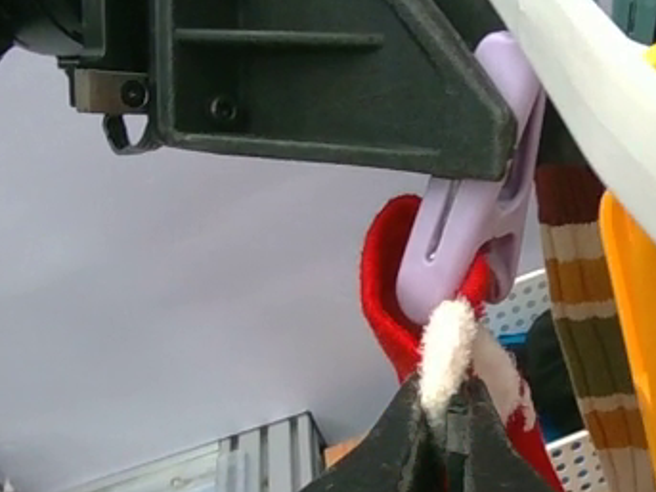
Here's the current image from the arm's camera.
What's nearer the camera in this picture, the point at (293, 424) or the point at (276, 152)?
The point at (276, 152)
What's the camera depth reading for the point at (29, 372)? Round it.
~77 cm
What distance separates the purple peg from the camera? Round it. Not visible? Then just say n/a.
~15 cm
